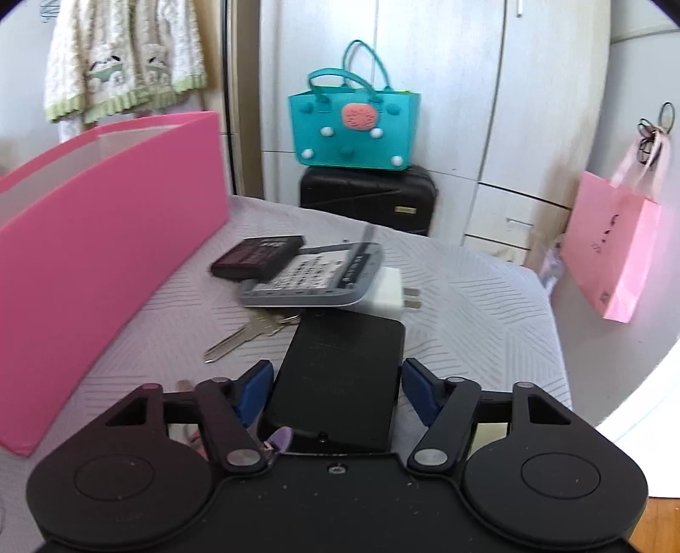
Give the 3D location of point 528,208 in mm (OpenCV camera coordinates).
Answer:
(619, -273, 848)

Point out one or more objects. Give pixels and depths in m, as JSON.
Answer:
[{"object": "grey calculator", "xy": [315, 277], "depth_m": 0.187}, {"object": "table", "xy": [480, 298], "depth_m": 0.224}, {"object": "dark flat case", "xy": [257, 255], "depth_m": 0.217}, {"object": "key", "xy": [242, 338], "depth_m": 0.187}, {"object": "white plug adapter", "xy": [393, 292], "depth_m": 0.196}, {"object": "purple clip", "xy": [279, 438], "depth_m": 0.121}]

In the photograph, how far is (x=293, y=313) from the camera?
20.3 cm

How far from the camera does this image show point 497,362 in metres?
0.180

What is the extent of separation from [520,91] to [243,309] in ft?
3.011

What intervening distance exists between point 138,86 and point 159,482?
1.079 m

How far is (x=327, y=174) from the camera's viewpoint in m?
0.757

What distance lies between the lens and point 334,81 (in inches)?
29.64

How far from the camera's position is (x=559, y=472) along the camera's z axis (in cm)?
4.4

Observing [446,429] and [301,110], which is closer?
[446,429]

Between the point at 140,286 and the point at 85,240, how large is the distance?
2.50 inches

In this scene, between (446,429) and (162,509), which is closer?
(162,509)

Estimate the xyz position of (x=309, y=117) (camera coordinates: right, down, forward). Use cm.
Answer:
(-6.2, -42.8, 68.2)

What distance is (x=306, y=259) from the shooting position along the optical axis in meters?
0.216

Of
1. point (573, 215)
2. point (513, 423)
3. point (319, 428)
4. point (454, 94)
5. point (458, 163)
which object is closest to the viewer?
point (513, 423)

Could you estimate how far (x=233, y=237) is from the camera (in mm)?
269

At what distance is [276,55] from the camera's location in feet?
2.419

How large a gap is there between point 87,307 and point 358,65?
0.890 metres
